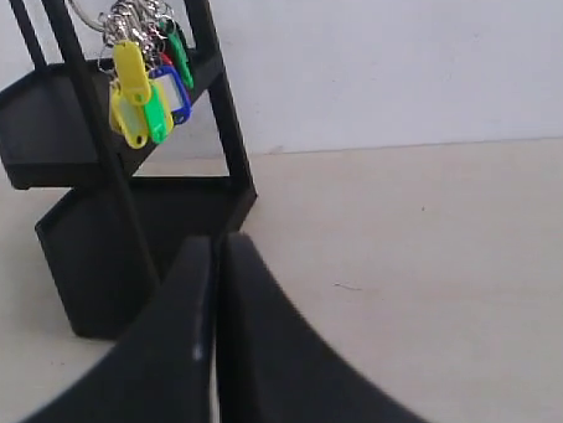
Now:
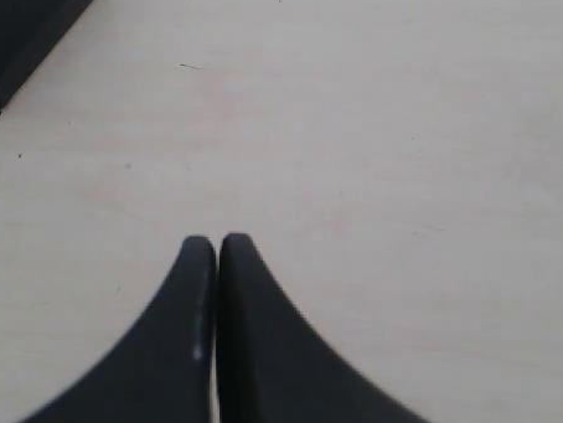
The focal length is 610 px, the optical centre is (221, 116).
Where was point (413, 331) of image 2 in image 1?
out of view
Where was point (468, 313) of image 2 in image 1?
out of view
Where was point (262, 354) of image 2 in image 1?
on the gripper
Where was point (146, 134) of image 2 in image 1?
hidden
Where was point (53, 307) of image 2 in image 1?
out of view
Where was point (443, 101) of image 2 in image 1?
out of view
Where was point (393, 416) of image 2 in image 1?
on the gripper
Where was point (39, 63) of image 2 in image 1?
hidden
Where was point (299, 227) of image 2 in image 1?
out of view
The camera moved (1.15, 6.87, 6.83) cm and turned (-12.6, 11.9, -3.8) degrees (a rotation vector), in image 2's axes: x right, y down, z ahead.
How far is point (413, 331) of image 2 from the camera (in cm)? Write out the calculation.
Same point in image 1: out of view, so can't triangulate
Estimated depth ≈ 29.4 cm
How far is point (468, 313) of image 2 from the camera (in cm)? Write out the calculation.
Same point in image 1: out of view, so can't triangulate
Estimated depth ≈ 30.0 cm
